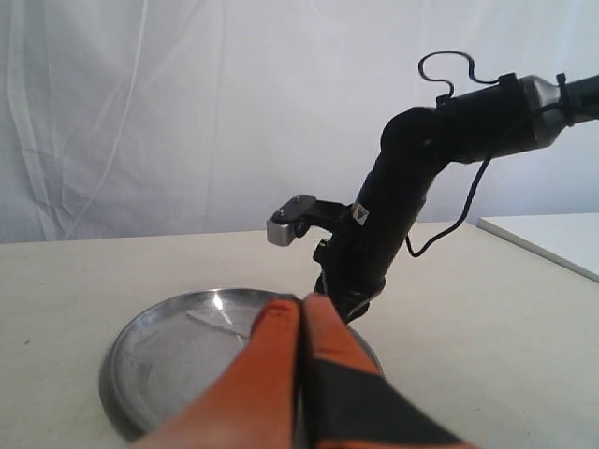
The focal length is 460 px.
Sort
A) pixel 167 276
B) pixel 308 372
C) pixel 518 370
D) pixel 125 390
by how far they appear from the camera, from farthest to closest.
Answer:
pixel 167 276, pixel 518 370, pixel 125 390, pixel 308 372

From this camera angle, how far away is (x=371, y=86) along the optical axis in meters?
0.881

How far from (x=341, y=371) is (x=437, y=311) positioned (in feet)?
1.870

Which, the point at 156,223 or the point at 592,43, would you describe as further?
the point at 592,43

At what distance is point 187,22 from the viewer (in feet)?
2.341

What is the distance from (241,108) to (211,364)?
0.481 m

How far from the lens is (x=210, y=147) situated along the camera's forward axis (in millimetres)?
802

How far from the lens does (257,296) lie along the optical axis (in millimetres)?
531

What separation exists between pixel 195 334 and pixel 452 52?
29.23 inches

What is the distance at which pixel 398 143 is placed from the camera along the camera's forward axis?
0.373m

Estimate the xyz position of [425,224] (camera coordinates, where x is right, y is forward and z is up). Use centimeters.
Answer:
(27.1, 97.9, -4.5)

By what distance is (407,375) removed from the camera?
1.535 feet

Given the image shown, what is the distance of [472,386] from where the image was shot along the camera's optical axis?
18.34 inches

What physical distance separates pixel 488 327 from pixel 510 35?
25.58 inches

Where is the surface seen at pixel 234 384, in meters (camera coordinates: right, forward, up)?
(-0.010, 0.075, -0.029)

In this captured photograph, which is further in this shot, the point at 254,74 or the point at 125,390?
the point at 254,74

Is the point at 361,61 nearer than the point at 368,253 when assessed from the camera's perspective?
No

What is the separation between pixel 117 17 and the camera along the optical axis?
671mm

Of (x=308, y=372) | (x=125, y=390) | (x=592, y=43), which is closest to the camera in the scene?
(x=308, y=372)

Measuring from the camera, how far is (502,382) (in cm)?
48.0

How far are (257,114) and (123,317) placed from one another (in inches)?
17.33

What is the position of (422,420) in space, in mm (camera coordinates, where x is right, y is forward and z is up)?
(18, 67, -31)

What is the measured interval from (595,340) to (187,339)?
1.684 ft
